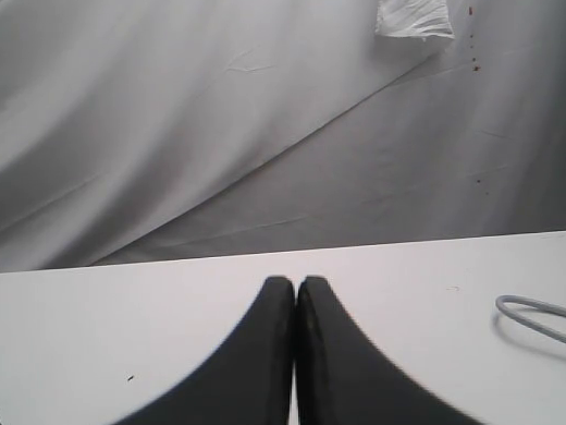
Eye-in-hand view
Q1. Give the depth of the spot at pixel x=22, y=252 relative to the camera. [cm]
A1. around 139.4 centimeters

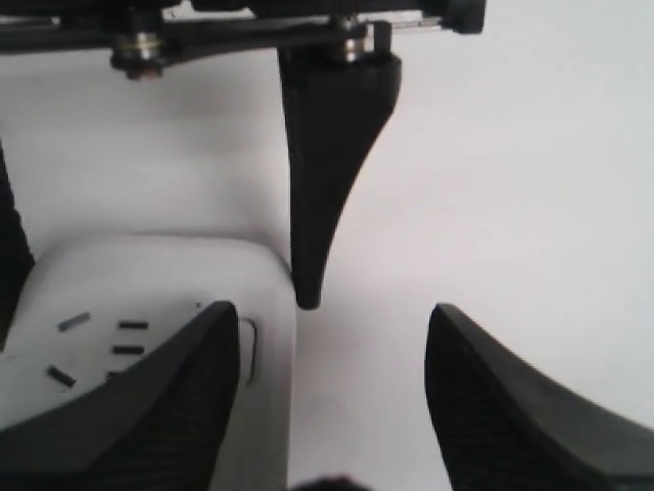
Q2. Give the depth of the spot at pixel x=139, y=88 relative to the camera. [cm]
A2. around 19.0 centimeters

